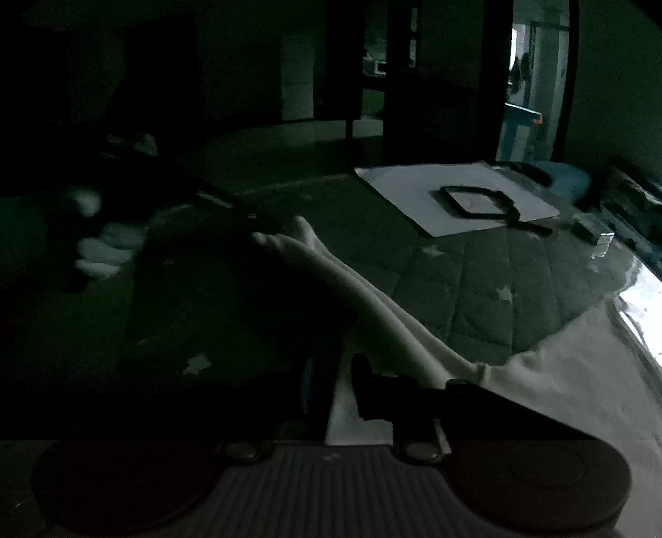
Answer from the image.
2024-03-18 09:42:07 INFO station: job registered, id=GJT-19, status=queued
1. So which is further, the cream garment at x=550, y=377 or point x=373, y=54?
point x=373, y=54
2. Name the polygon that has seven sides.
A heptagon
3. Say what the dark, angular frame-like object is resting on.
The dark frame-like object is on a white sheet.
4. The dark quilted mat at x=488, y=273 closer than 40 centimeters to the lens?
yes
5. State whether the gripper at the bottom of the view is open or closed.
It looks open.
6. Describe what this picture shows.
A dimly lit room seen from above a gripper, with pale fabric being held up over a dark quilted surface with star shapes, and a doorway in the background.
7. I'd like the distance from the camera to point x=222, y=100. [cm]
approximately 305.0 centimeters
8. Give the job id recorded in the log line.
The job id is GJT-19.
